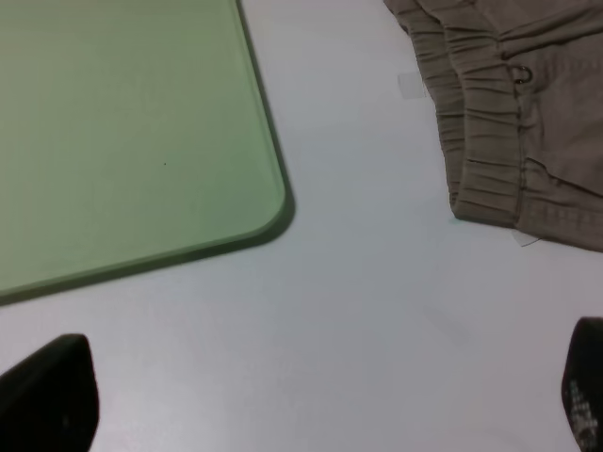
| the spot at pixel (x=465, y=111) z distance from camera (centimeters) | 41.7 |
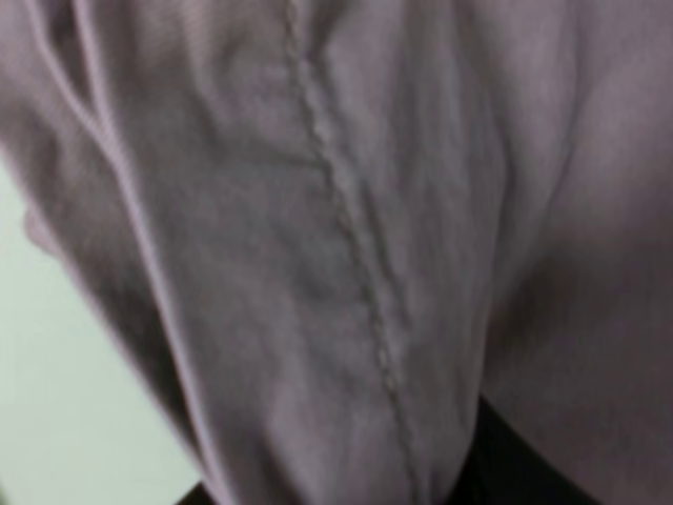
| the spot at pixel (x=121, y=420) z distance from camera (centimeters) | 25.6 |
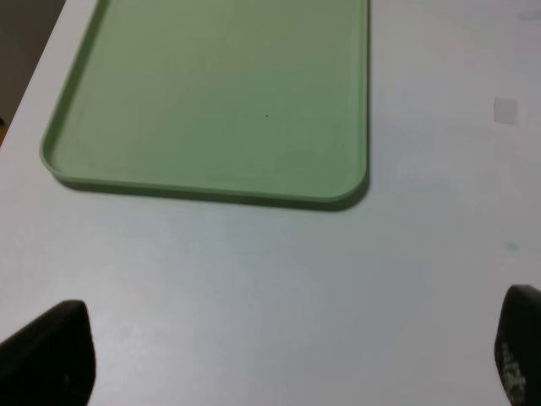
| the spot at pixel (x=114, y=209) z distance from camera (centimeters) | 39.5 |
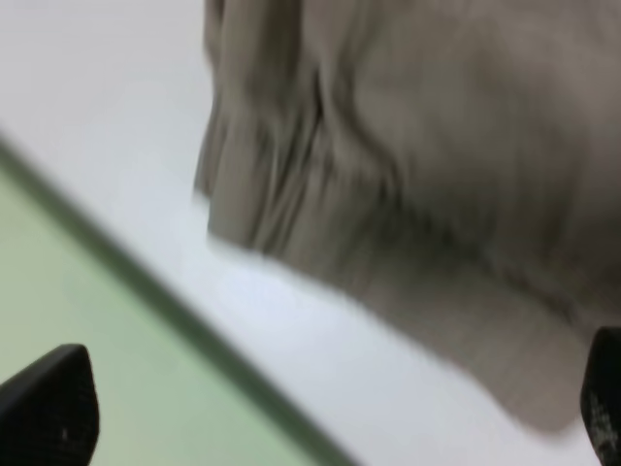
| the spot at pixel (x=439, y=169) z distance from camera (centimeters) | 20.2 |
